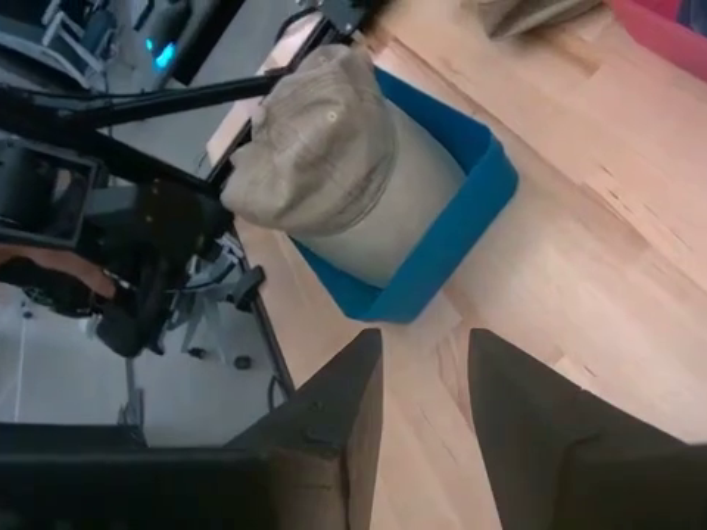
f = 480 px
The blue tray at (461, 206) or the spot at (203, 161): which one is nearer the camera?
the blue tray at (461, 206)
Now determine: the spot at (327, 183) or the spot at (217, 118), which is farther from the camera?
the spot at (217, 118)
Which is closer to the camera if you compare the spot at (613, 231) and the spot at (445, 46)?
the spot at (613, 231)
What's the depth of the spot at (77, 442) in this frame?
about 2.360 m
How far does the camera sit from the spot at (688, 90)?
about 0.324 m
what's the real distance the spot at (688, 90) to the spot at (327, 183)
about 0.273 m
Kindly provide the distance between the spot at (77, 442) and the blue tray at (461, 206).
about 2.596 m
